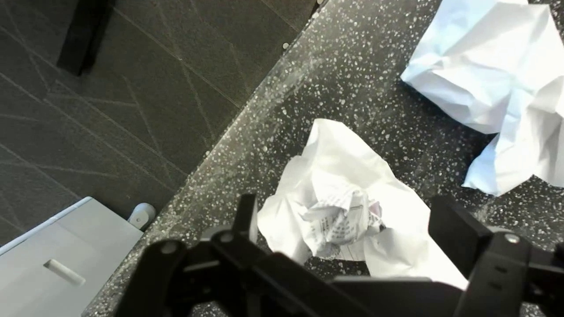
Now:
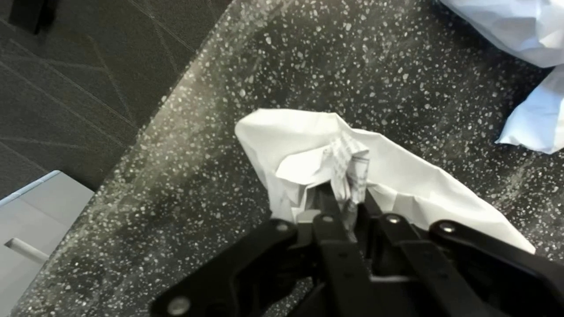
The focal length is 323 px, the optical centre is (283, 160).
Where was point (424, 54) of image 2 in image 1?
[401, 120]
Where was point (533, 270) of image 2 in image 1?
on the gripper
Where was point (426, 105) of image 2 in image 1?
[405, 157]
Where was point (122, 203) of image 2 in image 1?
[172, 230]
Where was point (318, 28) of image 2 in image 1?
[320, 103]
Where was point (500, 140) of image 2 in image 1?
[464, 184]
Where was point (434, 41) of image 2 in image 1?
[407, 111]
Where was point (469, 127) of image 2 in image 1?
[439, 174]
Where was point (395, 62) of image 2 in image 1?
[378, 126]
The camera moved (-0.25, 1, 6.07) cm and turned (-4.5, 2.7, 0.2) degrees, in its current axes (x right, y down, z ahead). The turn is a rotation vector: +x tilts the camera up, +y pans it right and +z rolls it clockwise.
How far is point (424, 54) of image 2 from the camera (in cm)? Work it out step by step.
In image 1: (401, 120)
Lens distortion: small
With the camera's turn undone = (401, 120) rotated by (4.5, -2.7, -0.2) degrees = (385, 94)
Disparity in y = 94 − 54 = 40 px
Pixels from centre = 94 − 160 = -66 px
Depth = (focal length × move down − pixels from centre × move ahead) / disparity = (323 × 1 − (-66) × 6.07) / 40 = (323 − (-400.62)) / 40 = 723.62 / 40 = 18.1 cm
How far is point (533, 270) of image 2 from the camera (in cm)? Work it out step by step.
In image 1: it moves with the camera, so can't triangulate
Depth ≈ 9.7 cm
